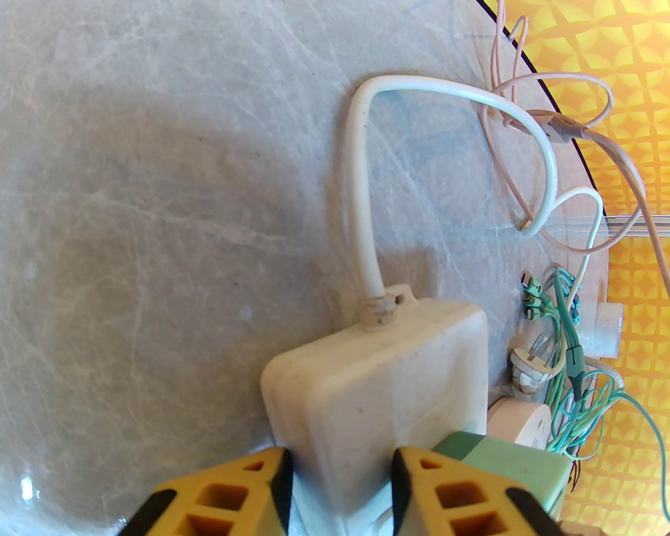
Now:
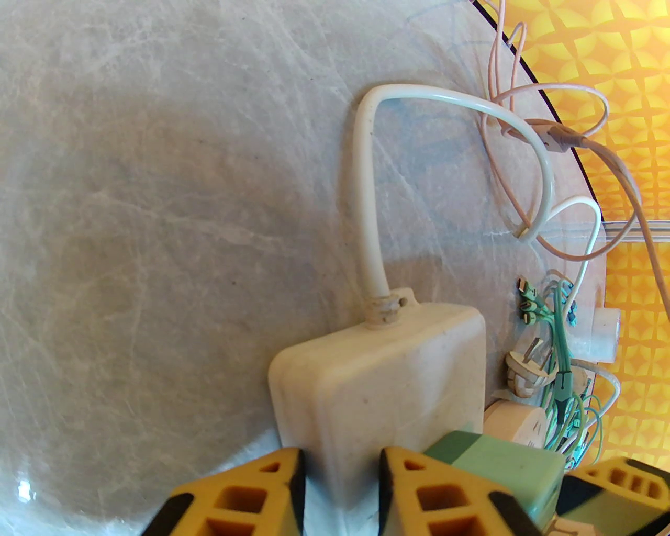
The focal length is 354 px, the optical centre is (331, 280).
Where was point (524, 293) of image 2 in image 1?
[528, 288]
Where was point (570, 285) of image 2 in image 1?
[572, 278]
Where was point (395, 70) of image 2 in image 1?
[398, 64]
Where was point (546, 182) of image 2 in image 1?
[551, 177]
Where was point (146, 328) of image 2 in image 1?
[147, 332]
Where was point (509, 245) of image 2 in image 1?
[513, 241]
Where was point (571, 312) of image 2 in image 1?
[574, 307]
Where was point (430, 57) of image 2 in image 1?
[432, 52]
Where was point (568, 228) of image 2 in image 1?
[571, 222]
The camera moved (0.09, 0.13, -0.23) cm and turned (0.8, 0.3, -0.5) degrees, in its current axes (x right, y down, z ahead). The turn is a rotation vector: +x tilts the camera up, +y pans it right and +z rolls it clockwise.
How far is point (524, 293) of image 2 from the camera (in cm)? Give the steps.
Same point in image 1: (528, 288)
Lens distortion: too large to triangulate
Depth by eye ≈ 21.1 cm
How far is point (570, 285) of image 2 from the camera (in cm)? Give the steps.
Same point in image 1: (572, 278)
Lens distortion: too large to triangulate
Depth by eye ≈ 30.3 cm
